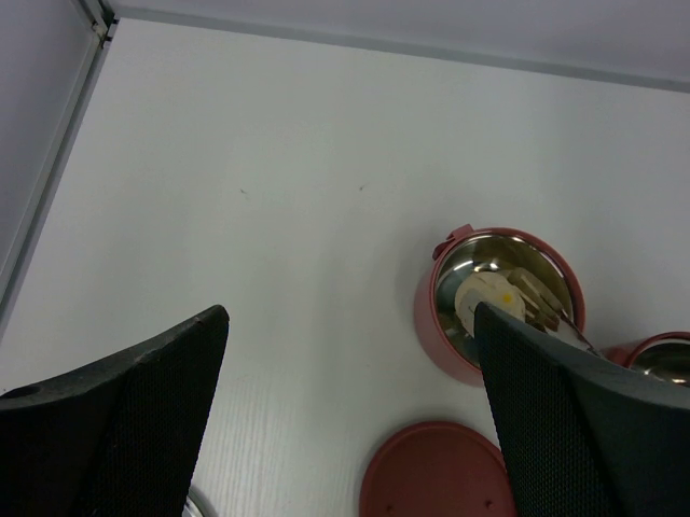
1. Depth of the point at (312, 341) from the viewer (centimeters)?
41.3 centimeters
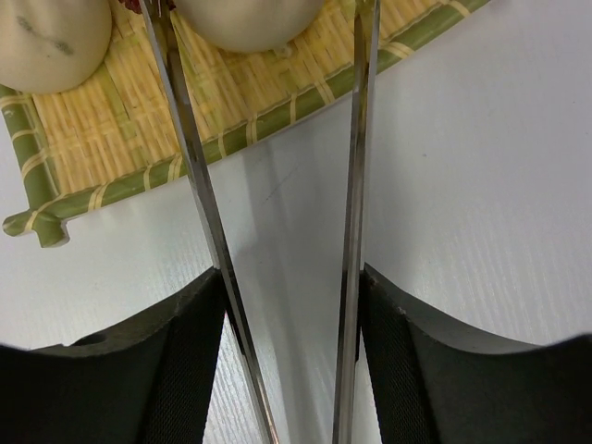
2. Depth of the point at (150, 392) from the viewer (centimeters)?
7.1 centimeters
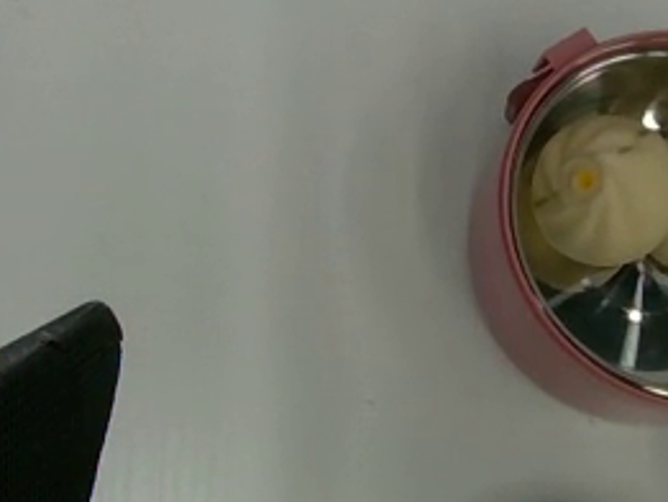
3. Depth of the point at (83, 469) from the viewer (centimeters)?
13.8 centimeters
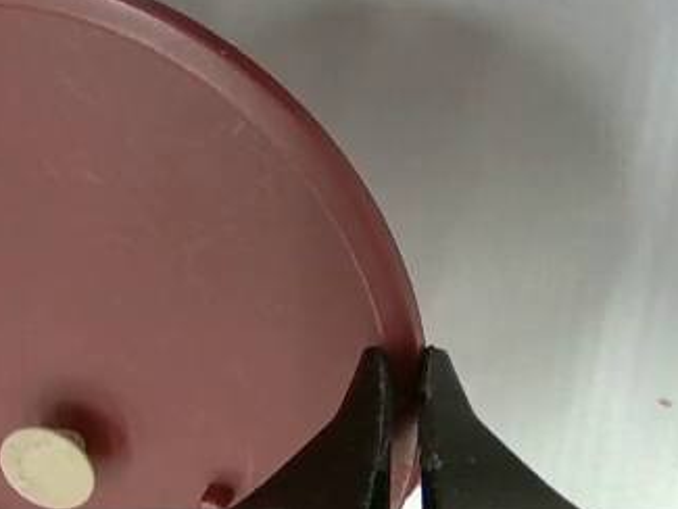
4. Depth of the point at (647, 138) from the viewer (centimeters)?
18.7 centimeters
